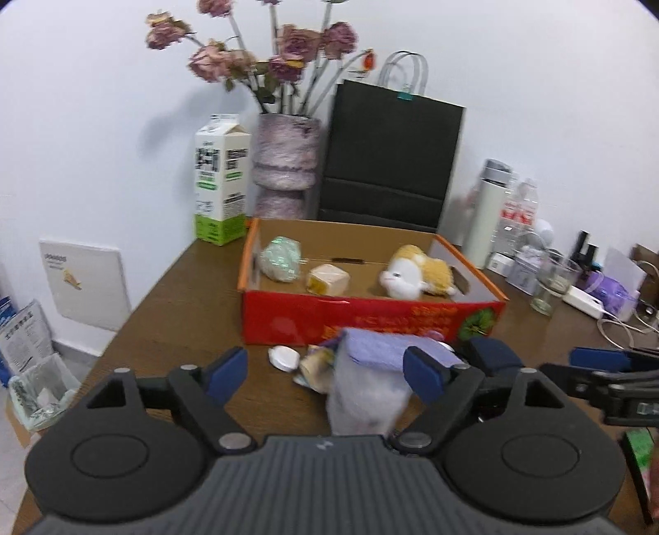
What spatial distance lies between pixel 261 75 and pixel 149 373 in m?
0.52

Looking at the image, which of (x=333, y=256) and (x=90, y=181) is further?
(x=90, y=181)

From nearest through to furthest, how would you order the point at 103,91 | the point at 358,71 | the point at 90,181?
the point at 358,71, the point at 103,91, the point at 90,181

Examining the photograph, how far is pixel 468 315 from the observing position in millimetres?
343

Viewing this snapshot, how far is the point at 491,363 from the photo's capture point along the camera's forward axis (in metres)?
0.29

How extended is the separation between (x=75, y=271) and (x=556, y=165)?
151.9 cm

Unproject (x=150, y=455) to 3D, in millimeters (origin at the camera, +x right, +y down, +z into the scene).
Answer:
(-36, 37, 48)

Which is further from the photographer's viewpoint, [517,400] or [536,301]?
[536,301]

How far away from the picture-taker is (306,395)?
0.903 ft

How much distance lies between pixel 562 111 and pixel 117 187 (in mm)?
1232

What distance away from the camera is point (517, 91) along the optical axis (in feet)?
1.80

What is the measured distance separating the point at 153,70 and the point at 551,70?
1.01 m

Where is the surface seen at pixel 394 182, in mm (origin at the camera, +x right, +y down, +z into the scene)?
(133, -183, 574)

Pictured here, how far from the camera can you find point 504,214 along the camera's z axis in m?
0.65

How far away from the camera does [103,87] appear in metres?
0.54

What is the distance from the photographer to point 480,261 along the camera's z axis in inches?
23.78

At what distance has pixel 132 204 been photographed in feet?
2.30
